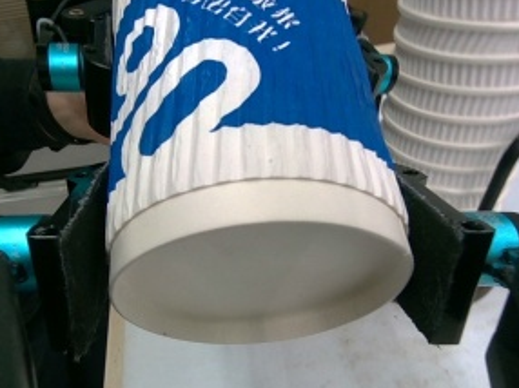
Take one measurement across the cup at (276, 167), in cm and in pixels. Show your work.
Real size ~ 5.7 cm
Edges: (111, 167), (391, 167)
Apparent size = 391 - 111 = 280 px
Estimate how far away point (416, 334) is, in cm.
24.5
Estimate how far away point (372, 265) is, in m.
0.079
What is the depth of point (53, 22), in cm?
13.7
